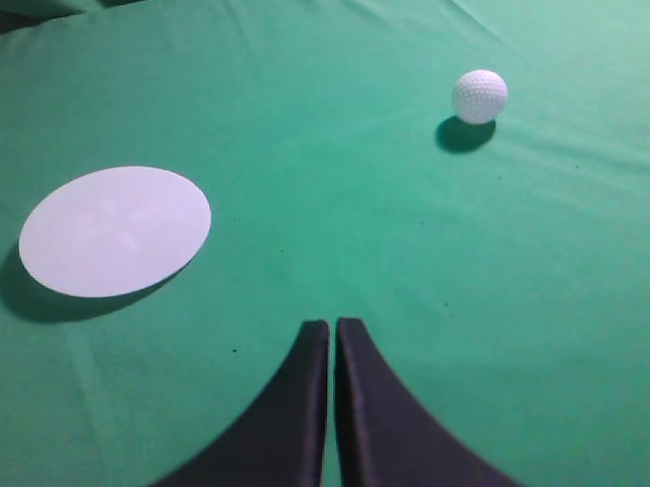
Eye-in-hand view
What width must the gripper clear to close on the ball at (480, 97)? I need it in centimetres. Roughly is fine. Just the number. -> 4
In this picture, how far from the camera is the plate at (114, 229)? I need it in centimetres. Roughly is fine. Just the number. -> 33
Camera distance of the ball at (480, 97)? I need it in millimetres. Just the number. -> 359
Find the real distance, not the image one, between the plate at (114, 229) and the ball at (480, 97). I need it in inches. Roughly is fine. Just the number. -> 11
